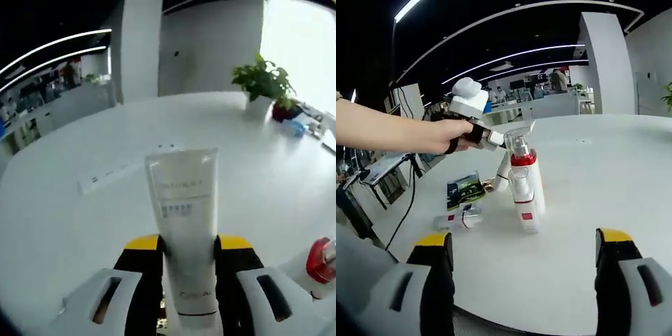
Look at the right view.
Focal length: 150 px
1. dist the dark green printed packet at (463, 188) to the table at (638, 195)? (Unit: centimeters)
Around 45.7cm.
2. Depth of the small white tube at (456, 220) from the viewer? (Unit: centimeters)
Looks like 28.0cm.
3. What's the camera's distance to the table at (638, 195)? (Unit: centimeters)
Roughly 20.9cm from the viewpoint.
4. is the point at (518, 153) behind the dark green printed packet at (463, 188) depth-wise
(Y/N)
N
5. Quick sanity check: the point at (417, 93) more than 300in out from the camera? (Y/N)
N
